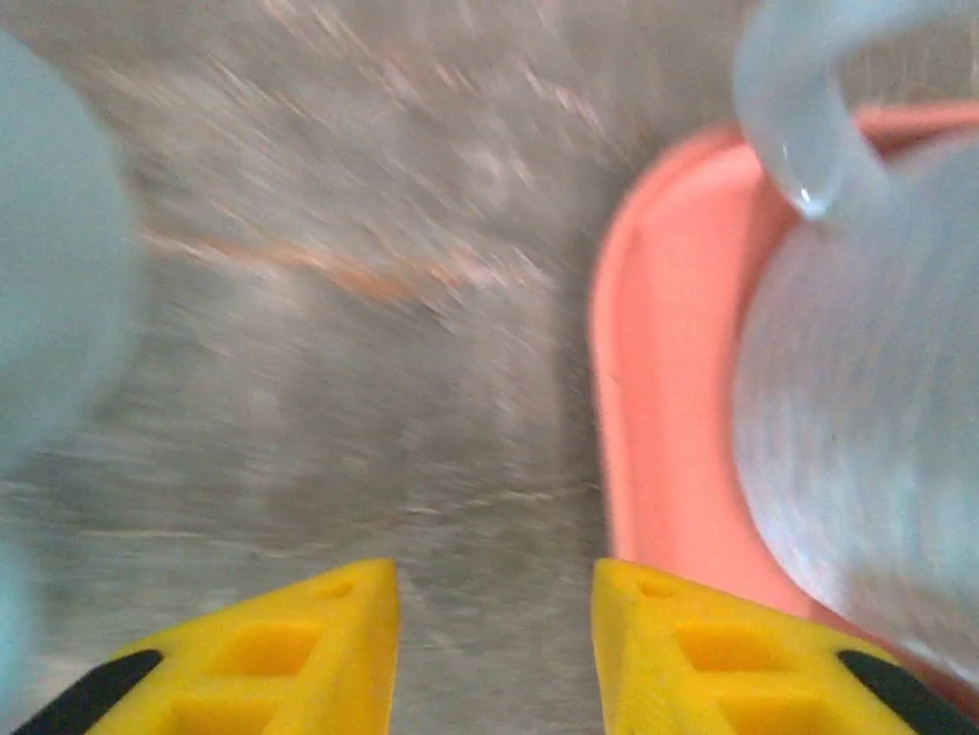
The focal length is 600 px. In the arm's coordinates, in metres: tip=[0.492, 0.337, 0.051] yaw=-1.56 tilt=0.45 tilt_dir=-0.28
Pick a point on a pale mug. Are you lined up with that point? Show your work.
Pale mug: at (872, 398)
Spot straight below the gripper: (480, 537)
Error right in the image ≈ 0.052 m
Error up in the image ≈ 0.029 m
Image right, in the arm's axes = (cos(yaw), sin(yaw)) = (cos(-1.56), sin(-1.56)) = (0.011, -1.000)
Image up, in the arm's axes = (-sin(yaw), cos(yaw)) = (1.000, 0.011)
Move = error right × image right + error up × image up = 0.052 × (0.011, -1.000) + 0.029 × (1.000, 0.011) = (0.030, -0.052) m
Goal = tip + move = (0.492, 0.337) + (0.030, -0.052) = (0.522, 0.285) m
Distance to move = √(0.030² + (-0.052)²) = 0.060 m
Lined up (within 0.02 m)? 0.060 ≥ 0.02, so no
